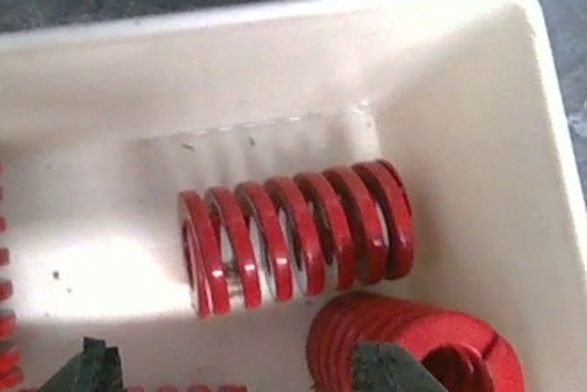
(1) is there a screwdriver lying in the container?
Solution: no, no screwdriver
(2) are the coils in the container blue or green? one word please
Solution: red
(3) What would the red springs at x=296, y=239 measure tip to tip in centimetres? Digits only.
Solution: 5.2
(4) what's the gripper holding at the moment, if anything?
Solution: nothing that i can see
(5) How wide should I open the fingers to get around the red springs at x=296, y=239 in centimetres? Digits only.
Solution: 2.7
